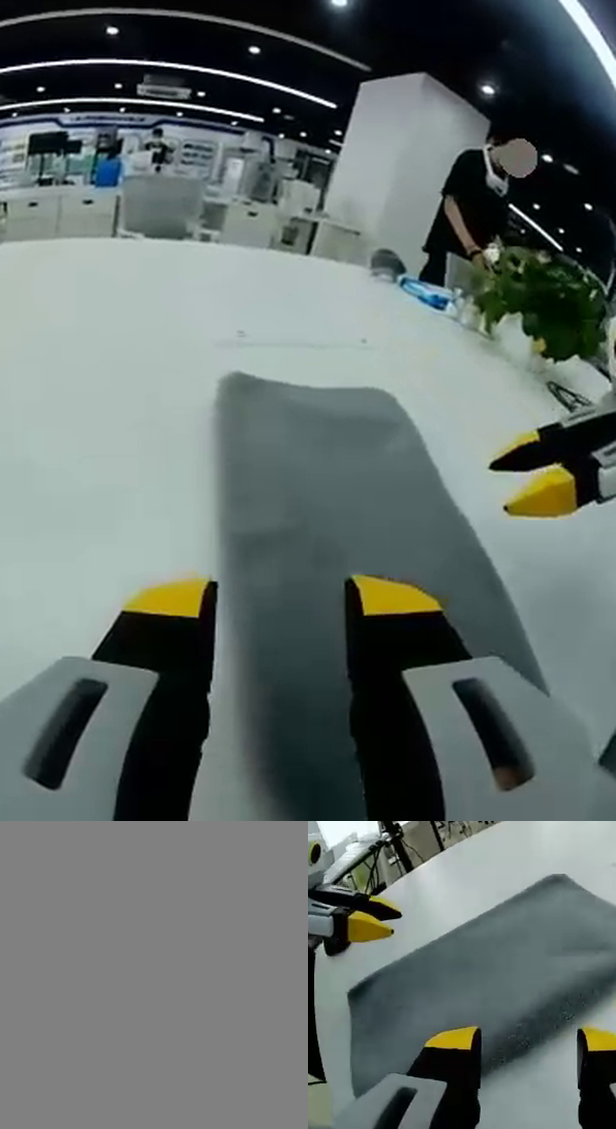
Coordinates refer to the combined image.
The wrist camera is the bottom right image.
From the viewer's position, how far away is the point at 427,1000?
22.8 cm

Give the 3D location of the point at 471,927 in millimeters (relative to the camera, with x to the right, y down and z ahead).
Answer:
(12, -59, 271)

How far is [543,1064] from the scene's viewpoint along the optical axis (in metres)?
0.163

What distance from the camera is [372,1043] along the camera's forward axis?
0.727 feet

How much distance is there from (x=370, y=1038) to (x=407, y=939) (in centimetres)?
17.9

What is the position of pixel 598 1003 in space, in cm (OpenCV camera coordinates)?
(11.9, 3.1, 16.7)

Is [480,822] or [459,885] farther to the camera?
[480,822]

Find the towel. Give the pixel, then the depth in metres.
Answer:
(513, 962), 0.211 metres

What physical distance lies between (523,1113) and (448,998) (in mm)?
129

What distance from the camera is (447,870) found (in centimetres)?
46.1

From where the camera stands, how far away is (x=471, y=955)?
244mm

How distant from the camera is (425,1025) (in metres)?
0.209

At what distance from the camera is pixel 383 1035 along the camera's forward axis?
0.223 m

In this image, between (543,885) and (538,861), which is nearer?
(543,885)

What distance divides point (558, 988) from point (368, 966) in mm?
305

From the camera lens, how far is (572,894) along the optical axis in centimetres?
22.9

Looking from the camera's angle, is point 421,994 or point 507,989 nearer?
point 507,989

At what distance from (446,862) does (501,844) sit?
14.9 cm
